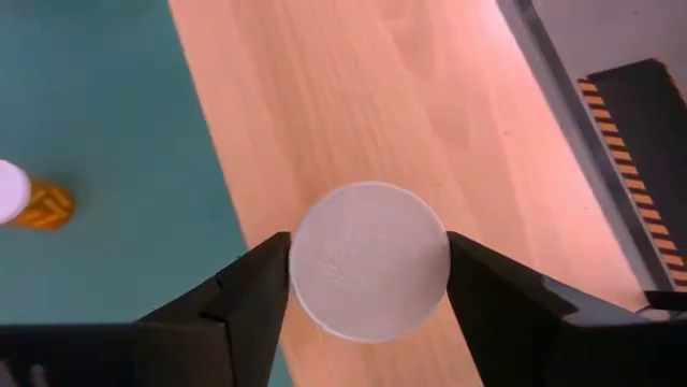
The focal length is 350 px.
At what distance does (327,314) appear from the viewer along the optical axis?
3.73 inches

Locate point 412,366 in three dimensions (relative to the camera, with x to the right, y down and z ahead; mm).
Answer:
(34, 83, 167)

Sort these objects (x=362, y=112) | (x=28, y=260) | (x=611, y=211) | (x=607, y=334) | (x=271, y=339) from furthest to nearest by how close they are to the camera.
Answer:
(x=611, y=211), (x=28, y=260), (x=362, y=112), (x=271, y=339), (x=607, y=334)

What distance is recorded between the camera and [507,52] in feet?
0.712

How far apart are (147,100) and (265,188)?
0.714 feet

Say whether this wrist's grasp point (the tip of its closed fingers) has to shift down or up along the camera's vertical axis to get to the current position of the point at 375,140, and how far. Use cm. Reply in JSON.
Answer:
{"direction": "up", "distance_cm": 4.6}

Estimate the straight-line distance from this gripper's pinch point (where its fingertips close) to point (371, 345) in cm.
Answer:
7.8

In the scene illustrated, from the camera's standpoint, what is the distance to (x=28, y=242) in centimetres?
27.9

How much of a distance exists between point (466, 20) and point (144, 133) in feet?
0.909

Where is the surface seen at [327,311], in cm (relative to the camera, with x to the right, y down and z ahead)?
(-0.4, 3.2, 9.5)

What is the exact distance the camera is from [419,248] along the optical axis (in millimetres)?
98

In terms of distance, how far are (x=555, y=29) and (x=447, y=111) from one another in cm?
162.0

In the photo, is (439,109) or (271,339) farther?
(439,109)

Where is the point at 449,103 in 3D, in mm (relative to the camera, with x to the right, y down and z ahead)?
(62, -51, 202)

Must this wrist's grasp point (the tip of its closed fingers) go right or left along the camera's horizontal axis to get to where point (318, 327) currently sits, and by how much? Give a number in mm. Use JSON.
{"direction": "left", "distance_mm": 22}

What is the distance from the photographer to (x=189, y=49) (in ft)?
0.604

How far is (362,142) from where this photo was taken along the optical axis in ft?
0.616

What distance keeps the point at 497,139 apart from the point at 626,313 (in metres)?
0.153

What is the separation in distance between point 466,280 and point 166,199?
0.282 meters

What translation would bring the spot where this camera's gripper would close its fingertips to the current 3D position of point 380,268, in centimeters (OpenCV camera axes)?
(0.0, 0.2, -1.2)

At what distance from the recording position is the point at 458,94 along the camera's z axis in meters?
0.204

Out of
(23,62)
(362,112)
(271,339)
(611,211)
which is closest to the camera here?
(271,339)

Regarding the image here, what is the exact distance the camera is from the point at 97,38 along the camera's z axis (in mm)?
322

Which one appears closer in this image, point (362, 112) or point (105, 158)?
point (362, 112)

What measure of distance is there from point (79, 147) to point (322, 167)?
24.8cm

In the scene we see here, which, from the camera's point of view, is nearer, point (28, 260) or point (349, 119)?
point (349, 119)

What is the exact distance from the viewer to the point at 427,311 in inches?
3.84
